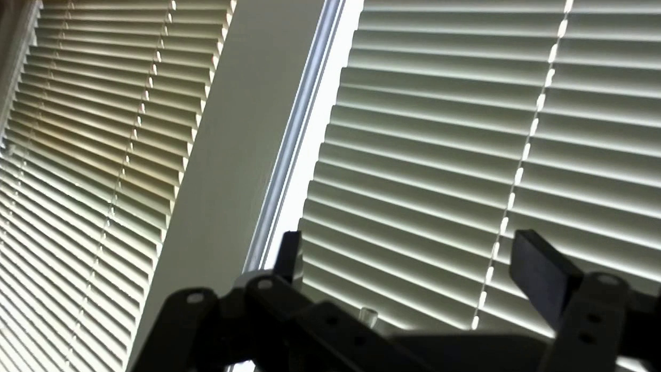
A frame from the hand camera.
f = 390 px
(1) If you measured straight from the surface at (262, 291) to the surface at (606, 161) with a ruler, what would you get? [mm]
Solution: 255
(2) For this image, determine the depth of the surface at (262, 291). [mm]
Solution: 112
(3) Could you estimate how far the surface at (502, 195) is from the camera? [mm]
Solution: 290
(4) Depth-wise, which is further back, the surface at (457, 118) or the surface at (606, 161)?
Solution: surface at (457, 118)
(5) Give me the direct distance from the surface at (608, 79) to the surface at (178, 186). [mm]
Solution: 446
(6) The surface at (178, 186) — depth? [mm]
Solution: 489
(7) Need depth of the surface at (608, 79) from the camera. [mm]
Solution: 265
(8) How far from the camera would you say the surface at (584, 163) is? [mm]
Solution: 265
